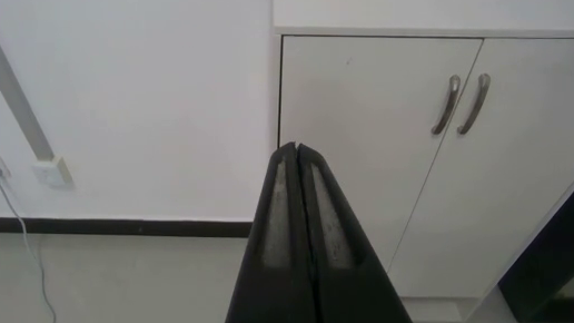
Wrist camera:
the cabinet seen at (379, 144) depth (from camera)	0.515 m
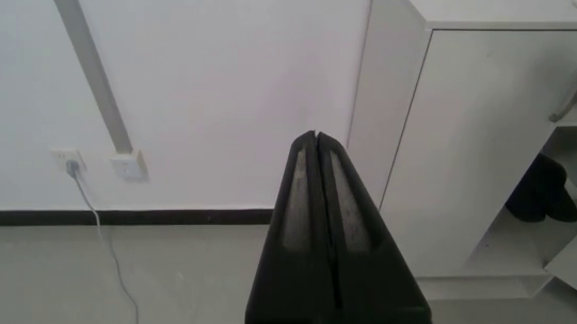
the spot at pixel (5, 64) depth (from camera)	0.699 m
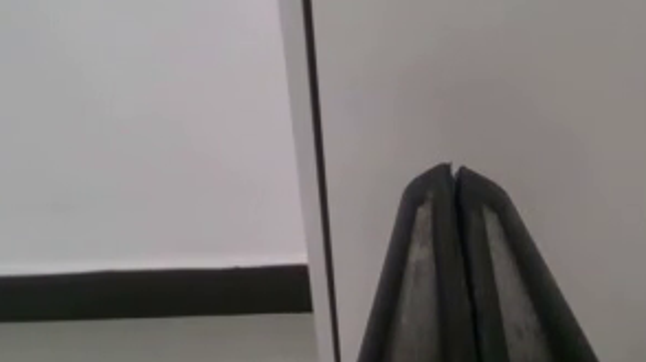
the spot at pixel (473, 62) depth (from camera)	0.270 m
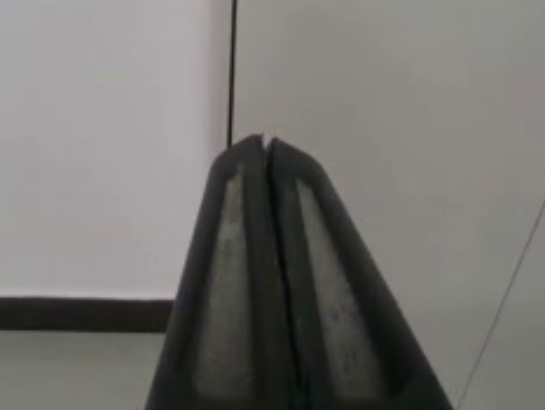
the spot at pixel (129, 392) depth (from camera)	0.988 m
